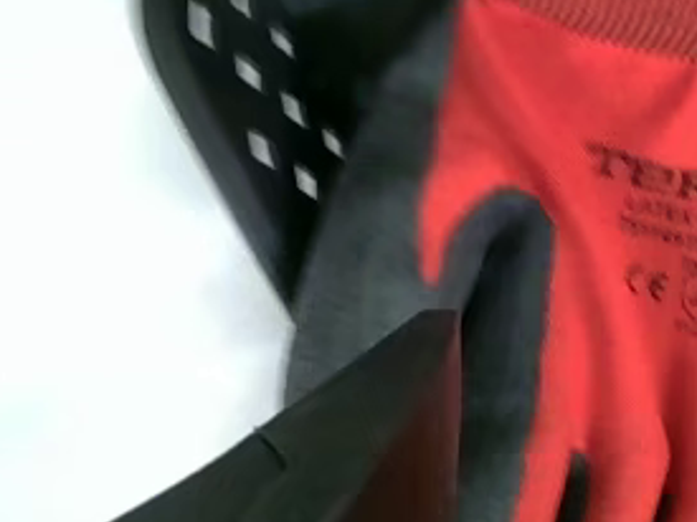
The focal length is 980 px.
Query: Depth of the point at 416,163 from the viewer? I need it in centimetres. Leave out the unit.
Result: 16.9
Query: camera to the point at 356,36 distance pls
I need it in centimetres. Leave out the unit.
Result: 20.1
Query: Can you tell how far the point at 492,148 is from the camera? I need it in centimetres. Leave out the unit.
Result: 16.8
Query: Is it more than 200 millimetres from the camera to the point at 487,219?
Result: no
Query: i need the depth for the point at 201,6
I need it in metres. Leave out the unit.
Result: 0.163
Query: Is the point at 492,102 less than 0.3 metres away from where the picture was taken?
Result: yes
